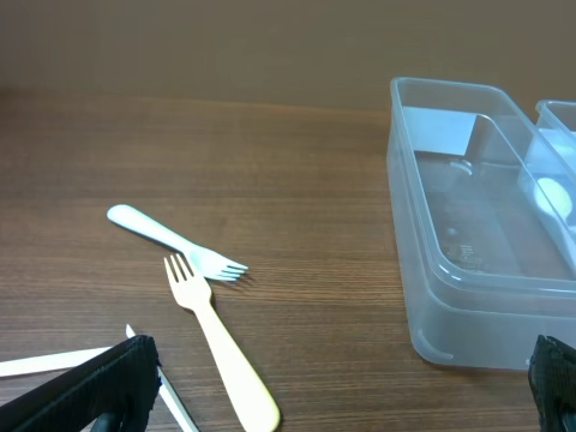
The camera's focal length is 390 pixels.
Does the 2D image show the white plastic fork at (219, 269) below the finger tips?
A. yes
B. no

B

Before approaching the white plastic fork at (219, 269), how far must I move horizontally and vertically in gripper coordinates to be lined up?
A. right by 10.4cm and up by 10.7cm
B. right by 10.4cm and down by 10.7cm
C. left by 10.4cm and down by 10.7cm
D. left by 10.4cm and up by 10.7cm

C

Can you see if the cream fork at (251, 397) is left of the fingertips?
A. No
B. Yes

B

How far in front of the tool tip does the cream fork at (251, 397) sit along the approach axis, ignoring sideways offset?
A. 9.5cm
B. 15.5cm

A

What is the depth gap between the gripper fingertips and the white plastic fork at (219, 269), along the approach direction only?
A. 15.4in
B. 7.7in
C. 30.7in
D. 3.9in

B

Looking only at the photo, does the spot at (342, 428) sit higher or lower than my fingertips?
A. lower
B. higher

A

